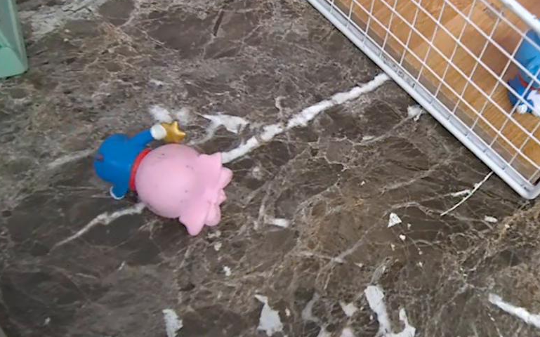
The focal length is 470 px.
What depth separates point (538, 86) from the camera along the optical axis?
0.216 metres

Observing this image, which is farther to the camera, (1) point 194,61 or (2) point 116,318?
(1) point 194,61

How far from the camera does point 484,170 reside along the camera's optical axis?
0.232 metres

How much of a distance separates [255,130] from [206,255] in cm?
6.3

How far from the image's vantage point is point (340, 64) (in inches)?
10.50

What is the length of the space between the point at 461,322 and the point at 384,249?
0.048 metres

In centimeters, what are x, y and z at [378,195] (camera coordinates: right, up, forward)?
(5.3, -1.2, 22.9)

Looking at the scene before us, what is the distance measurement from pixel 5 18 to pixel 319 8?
0.145 m

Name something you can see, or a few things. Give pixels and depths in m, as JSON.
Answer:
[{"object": "pink-headed toy", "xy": [180, 182], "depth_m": 0.210}, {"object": "counter", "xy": [486, 263], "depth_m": 0.209}]

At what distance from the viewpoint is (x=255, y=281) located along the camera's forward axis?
21.3cm

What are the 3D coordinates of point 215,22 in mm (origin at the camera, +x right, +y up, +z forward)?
(-25, 73, 281)

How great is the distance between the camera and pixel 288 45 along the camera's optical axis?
0.896 feet

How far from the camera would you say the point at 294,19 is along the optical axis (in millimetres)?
282

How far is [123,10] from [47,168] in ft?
0.293

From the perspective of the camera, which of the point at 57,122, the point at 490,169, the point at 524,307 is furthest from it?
the point at 57,122

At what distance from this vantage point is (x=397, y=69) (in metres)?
0.257

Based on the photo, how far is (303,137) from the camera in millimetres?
246

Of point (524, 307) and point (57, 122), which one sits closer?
point (524, 307)
